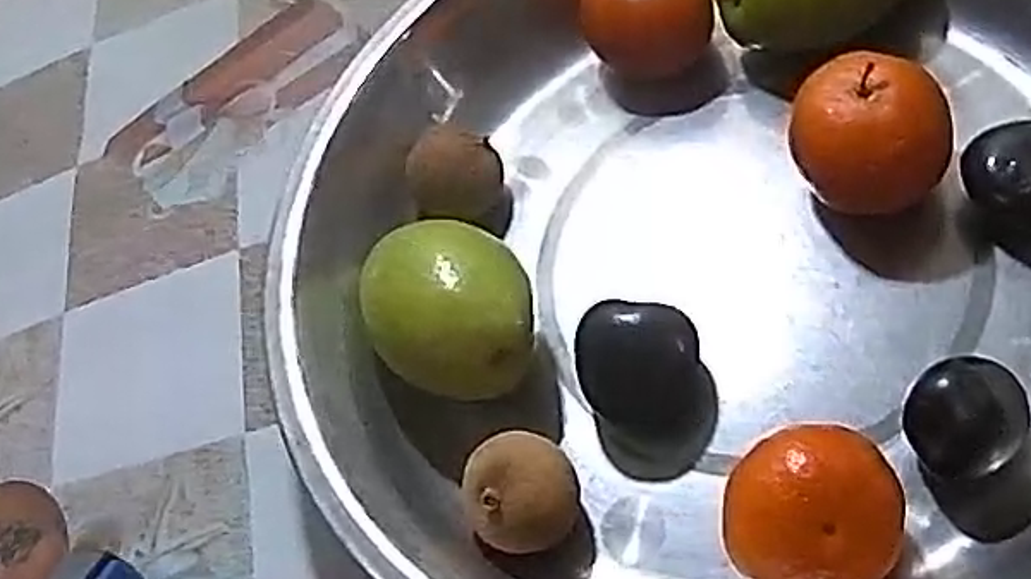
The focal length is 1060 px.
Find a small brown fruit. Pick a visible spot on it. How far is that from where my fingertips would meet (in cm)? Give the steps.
Where the fingertips would meet: at (595, 549), depth: about 12.9 cm
Small brown fruit: at (521, 492), depth: about 21.8 cm
Ahead = object depth - fingertip depth = 21.8 - 12.9 = 8.9 cm
Right of the fingertips: about -1.5 cm
Down from the fingertips: about 1.3 cm
Straight-line distance = sqrt(ahead^2 + right^2 + down^2) = sqrt(8.9^2 + (-1.5)^2 + 1.3^2) = 9.1 cm
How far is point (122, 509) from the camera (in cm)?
26.4
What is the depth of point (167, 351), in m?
0.289
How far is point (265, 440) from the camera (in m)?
0.265
